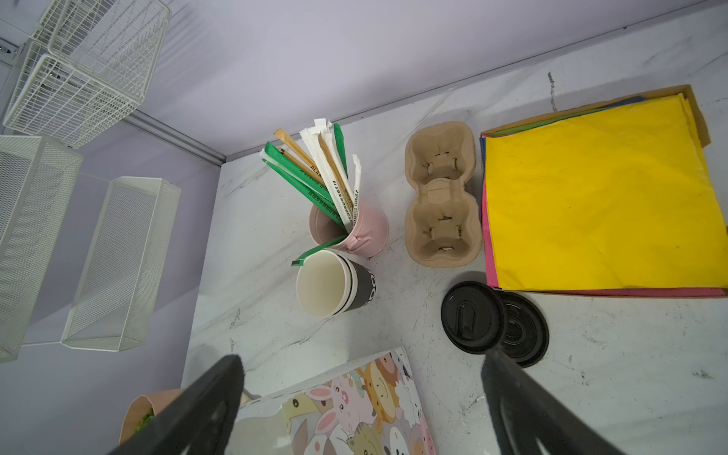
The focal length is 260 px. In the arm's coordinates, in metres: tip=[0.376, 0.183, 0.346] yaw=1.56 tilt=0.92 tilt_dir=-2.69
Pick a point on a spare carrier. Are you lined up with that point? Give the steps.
Spare carrier: at (443, 193)
Spot straight below the gripper: (473, 331)
Gap right in the image ≈ -0.015 m
Gap up in the image ≈ 0.178 m
Image right, in the arm's axes = (cos(yaw), sin(yaw)) = (cos(1.56), sin(1.56)) = (0.011, 1.000)
Image up, in the arm's axes = (-sin(yaw), cos(yaw)) = (-1.000, 0.011)
Move = gap right × image right + gap up × image up = -0.015 × (0.011, 1.000) + 0.178 × (-1.000, 0.011) = (-0.178, -0.013) m
Target = tip + move = (0.376, 0.183) + (-0.178, -0.013) = (0.198, 0.170) m
Distance to move = √((-0.178)² + (-0.013)²) = 0.178 m
Lined up (within 0.02 m)? 0.178 ≥ 0.02, so no
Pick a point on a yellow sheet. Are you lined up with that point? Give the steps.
Yellow sheet: at (602, 196)
Spot straight below the gripper: (473, 331)
Gap right in the image ≈ 0.157 m
Gap up in the image ≈ 0.139 m
Image right, in the arm's axes = (cos(yaw), sin(yaw)) = (cos(1.56), sin(1.56)) = (0.011, 1.000)
Image up, in the arm's axes = (-sin(yaw), cos(yaw)) = (-1.000, 0.011)
Move = gap right × image right + gap up × image up = 0.157 × (0.011, 1.000) + 0.139 × (-1.000, 0.011) = (-0.137, 0.159) m
Target = tip + move = (0.376, 0.183) + (-0.137, 0.159) = (0.239, 0.342) m
Distance to move = √((-0.137)² + 0.159²) = 0.210 m
Lined up (within 0.02 m)? 0.210 ≥ 0.02, so no
